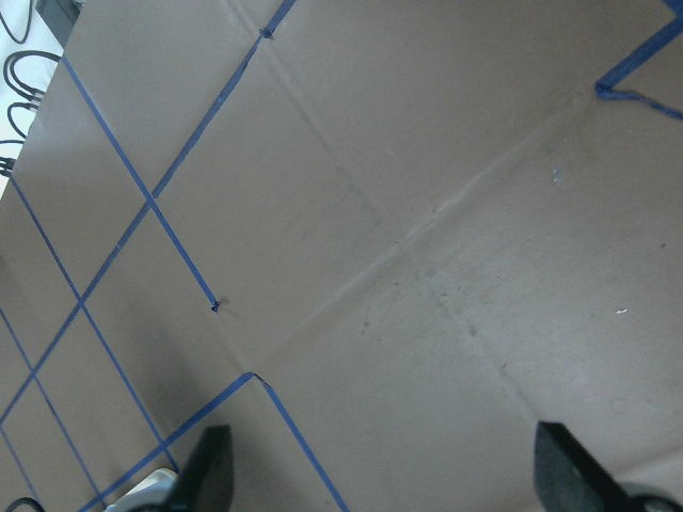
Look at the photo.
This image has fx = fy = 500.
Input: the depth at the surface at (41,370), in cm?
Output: 83.8 cm.
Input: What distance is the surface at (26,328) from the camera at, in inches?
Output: 33.0 in.
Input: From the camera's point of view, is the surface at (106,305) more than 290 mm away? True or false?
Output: True.
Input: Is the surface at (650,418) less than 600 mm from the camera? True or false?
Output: True.
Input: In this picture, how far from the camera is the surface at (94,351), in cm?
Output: 73.4 cm.
